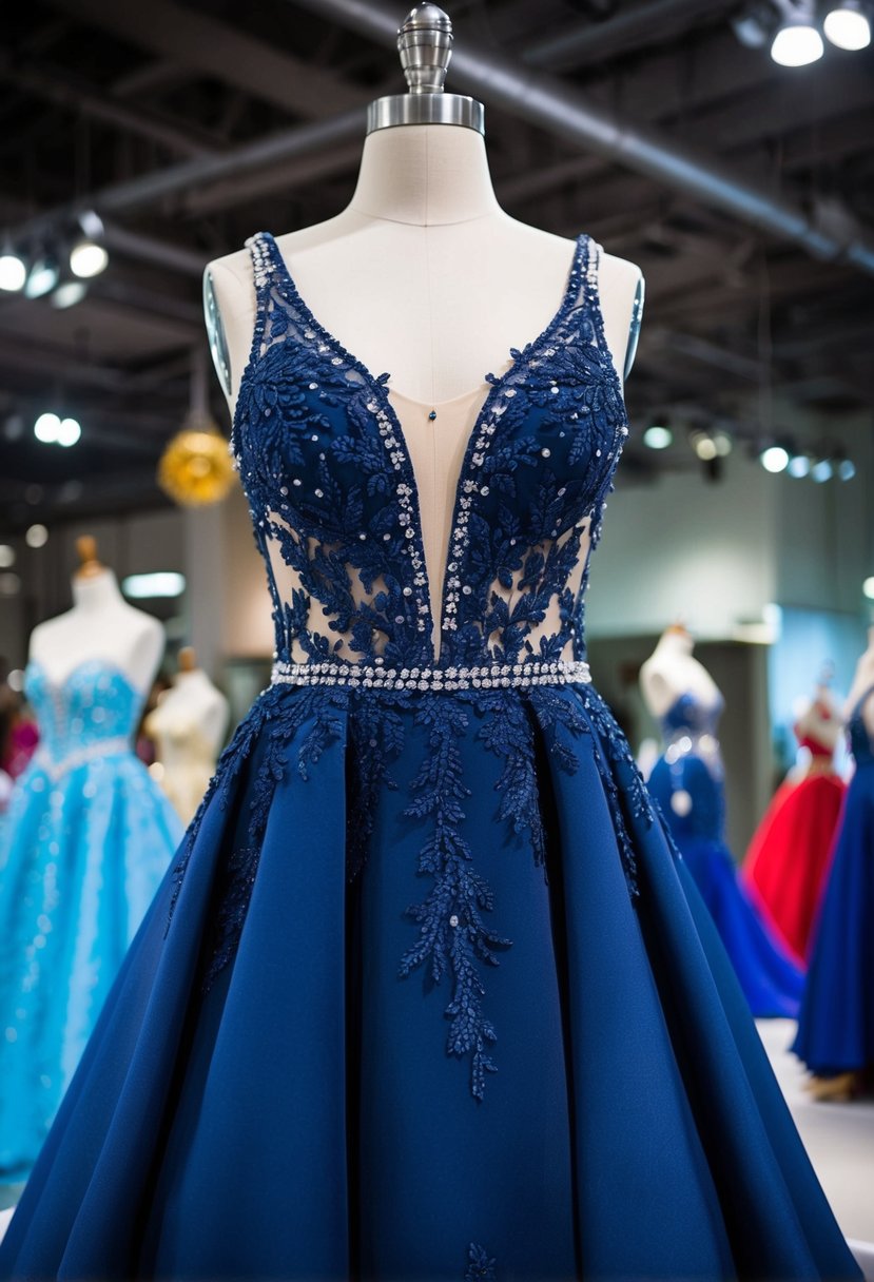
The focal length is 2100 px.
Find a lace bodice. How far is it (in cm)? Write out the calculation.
Location: (374, 505)
Opposite edges: (239, 470), (601, 509)
Size in pixels = √((601 - 239)² + (509 - 470)²) = 364 px
Real size ≈ 29.3 cm
Depth = focal length · real size / size in pixels = 2100 · 29.3 / 364 = 169.0 cm
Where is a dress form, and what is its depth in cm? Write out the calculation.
Location: (424, 296)
Opposite edges: (355, 189), (486, 392)
Size in pixels = √((486 - 355)² + (392 - 189)²) = 242 px
Real size ≈ 20.5 cm
Depth = focal length · real size / size in pixels = 2100 · 20.5 / 242 = 177.9 cm
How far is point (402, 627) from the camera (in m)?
1.683
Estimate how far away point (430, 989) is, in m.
1.553
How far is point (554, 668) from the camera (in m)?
1.718
